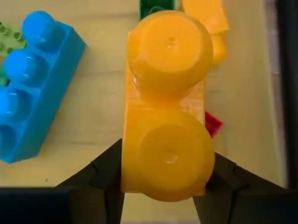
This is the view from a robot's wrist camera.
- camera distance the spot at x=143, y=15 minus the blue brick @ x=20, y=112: 3 centimetres
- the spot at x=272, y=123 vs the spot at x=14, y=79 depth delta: 5 centimetres
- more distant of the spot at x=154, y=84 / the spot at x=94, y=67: the spot at x=94, y=67
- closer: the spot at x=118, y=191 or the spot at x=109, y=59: the spot at x=118, y=191
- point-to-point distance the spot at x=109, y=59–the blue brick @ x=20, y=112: 10 centimetres
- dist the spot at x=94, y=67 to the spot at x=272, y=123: 18 centimetres
